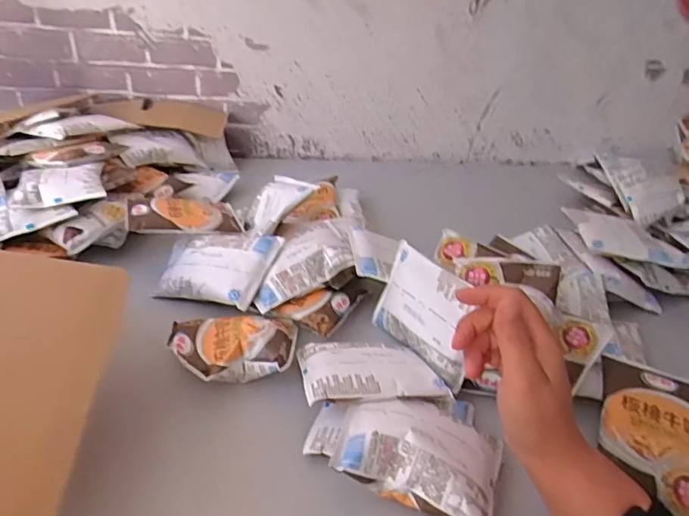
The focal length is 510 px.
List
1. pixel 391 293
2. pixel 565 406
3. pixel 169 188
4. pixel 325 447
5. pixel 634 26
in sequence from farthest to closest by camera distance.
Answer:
pixel 634 26
pixel 169 188
pixel 391 293
pixel 325 447
pixel 565 406

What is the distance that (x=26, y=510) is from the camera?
0.28 meters

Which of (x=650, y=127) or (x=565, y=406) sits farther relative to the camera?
(x=650, y=127)

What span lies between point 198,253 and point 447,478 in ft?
1.18

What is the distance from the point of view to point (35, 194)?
574 millimetres

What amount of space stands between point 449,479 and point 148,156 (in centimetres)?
60.8

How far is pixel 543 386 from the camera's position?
0.33m

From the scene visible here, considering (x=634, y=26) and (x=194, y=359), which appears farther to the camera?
(x=634, y=26)

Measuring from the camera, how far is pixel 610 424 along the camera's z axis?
0.43m

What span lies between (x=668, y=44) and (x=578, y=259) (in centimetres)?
56.9

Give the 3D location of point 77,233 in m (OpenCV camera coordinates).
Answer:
(-0.309, -0.028, 0.588)

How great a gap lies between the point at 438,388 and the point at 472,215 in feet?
1.70

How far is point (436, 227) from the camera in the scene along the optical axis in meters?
0.89

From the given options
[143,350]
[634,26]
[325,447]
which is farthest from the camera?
[634,26]

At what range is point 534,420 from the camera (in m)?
0.33

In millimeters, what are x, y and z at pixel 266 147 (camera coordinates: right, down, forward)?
(-144, -205, 945)

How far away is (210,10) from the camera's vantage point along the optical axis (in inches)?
31.75

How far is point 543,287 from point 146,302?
0.41 metres

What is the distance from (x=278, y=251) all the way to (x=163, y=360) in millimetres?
170

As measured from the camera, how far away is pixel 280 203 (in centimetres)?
62.3

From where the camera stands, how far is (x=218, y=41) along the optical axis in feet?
2.73

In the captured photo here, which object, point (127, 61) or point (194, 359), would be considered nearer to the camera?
point (194, 359)

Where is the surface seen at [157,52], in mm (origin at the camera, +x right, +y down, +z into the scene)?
(-305, -336, 829)
